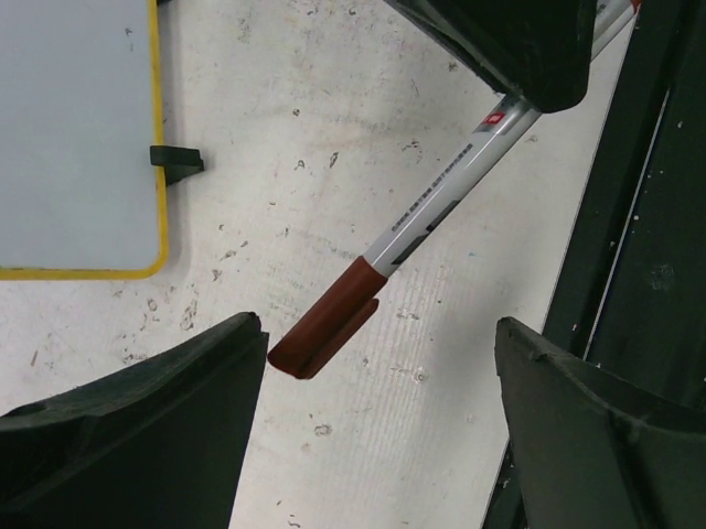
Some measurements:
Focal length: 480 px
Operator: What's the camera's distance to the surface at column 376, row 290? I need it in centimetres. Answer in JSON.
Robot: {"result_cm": 13.3}
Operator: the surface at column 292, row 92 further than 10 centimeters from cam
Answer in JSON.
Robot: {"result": true}
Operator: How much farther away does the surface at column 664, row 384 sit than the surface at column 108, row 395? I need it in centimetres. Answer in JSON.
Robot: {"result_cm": 15.7}
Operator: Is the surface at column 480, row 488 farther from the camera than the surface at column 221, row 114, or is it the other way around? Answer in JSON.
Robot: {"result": "surface at column 221, row 114"}
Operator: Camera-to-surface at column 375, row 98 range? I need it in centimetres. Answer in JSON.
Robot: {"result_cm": 31.3}
